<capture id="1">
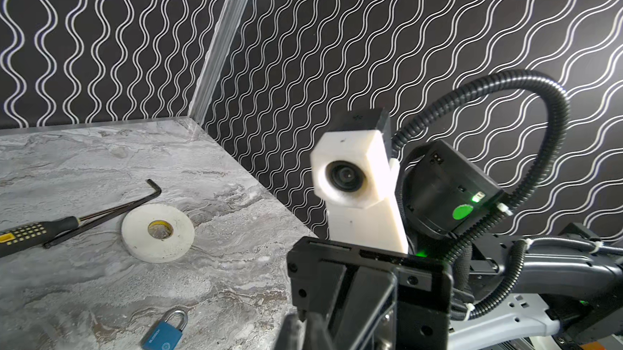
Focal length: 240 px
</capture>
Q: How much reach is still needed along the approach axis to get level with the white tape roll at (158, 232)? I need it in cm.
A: 30.8
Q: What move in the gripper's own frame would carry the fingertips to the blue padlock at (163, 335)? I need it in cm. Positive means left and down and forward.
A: +19.3, +23.4, +15.5
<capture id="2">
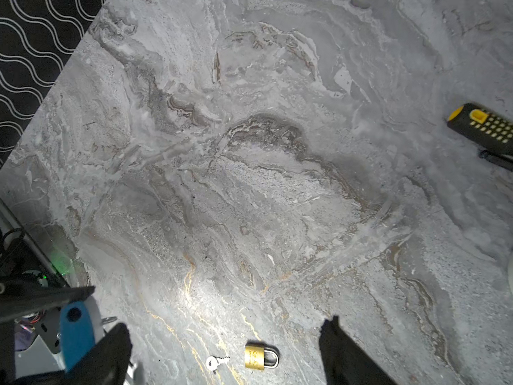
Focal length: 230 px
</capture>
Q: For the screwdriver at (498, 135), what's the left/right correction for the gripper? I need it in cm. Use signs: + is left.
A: -28.8
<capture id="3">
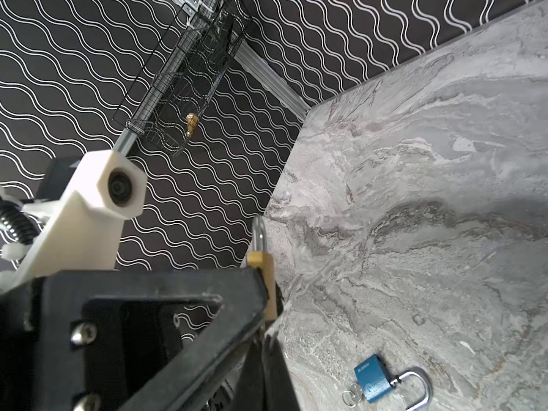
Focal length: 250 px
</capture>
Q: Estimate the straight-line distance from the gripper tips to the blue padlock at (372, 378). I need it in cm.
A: 28.1
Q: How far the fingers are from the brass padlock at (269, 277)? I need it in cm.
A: 2.6
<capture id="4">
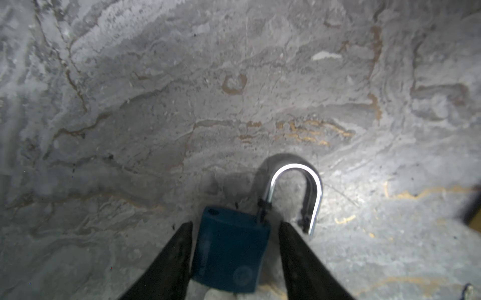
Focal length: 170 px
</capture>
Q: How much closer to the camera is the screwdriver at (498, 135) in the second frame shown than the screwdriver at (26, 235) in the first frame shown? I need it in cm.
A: 7.3
